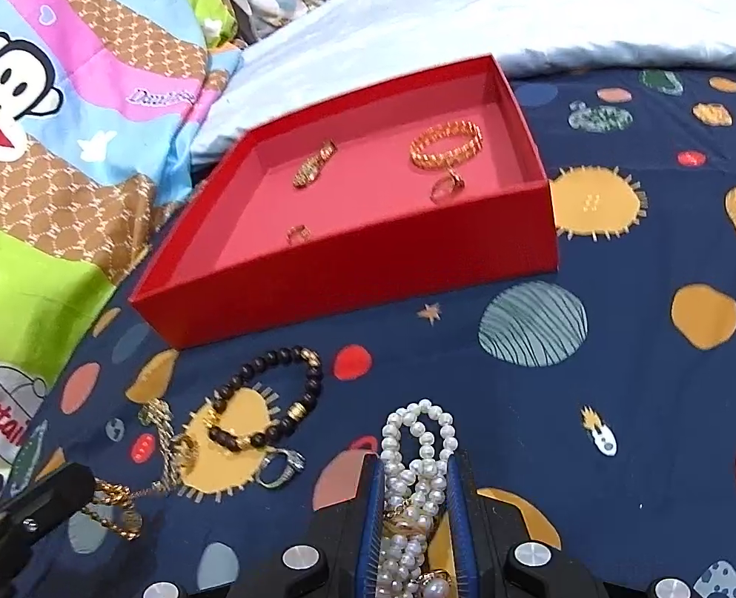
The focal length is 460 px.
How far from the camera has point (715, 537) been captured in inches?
4.07

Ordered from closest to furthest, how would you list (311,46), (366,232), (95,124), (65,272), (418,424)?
(418,424), (366,232), (65,272), (95,124), (311,46)

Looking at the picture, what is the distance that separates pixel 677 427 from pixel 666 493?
2.7 cm

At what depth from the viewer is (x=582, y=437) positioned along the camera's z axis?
0.496 ft

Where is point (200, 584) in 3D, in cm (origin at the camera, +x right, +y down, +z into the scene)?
(-7.9, 12.3, 16.6)

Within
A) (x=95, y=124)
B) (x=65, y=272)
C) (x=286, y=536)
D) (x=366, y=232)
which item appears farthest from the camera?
(x=95, y=124)

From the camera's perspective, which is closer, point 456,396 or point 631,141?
point 456,396

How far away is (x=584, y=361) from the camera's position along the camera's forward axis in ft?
0.569

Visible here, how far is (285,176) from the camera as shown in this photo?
416 mm

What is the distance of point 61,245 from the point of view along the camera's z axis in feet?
1.371

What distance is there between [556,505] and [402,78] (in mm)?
360

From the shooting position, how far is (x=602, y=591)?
0.059m

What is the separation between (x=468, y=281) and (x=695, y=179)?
0.537ft

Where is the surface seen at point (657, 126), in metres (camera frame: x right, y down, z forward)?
(0.210, -0.137, 0.277)

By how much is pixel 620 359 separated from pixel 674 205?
115 mm

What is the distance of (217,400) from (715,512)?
23.7 centimetres

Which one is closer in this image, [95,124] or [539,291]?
[539,291]

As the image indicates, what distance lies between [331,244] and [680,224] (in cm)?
18.3

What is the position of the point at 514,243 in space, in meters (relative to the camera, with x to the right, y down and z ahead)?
(0.066, -0.026, 0.202)

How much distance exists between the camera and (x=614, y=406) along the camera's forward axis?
0.154 m

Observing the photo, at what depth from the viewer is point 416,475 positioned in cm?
12.3

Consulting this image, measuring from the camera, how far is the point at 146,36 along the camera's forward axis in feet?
2.151

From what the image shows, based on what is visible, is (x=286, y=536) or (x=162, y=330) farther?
(x=162, y=330)
